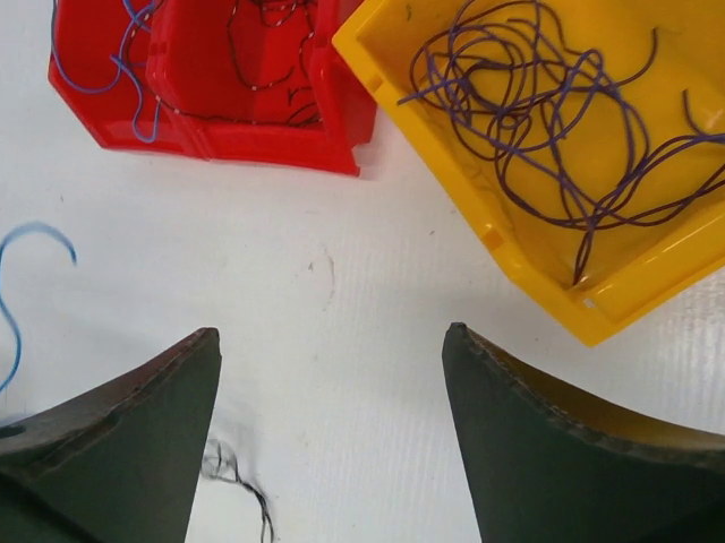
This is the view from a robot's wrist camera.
The yellow bin at x=535, y=283 is less than 0.31 m from camera, true?
Yep.
camera to pixel x=133, y=522 distance pls
Use meters. Reply in plain English.
Pixel x=133, y=522 sits about 0.083 m away.
How far is pixel x=120, y=453 from me, looking through this camera? Use meters. Reply in plain English.
About 0.078 m.
So how far away from us is pixel x=347, y=283 in this picture? Use meters. Reply in plain English.
Depth: 0.317 m.
depth from camera for pixel x=365, y=467
Use meters. Reply in plain English.
0.310 m.
